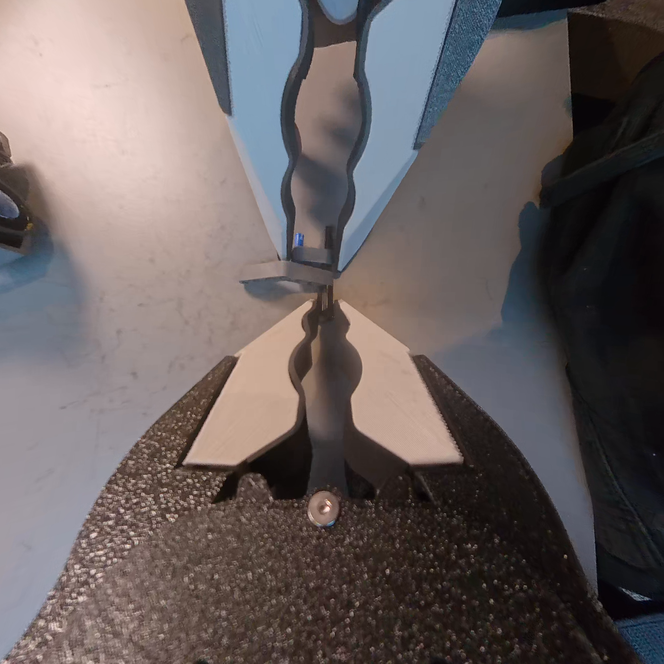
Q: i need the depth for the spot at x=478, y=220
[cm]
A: Around 17.4 cm.
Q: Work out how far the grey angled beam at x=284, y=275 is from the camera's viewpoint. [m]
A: Around 0.138 m.
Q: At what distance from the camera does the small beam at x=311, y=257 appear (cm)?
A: Around 14.9 cm.
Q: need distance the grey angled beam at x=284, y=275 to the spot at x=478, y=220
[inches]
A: Around 5.0 in.
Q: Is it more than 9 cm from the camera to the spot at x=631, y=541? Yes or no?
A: Yes.
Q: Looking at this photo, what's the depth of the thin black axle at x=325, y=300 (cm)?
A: Around 15.4 cm.
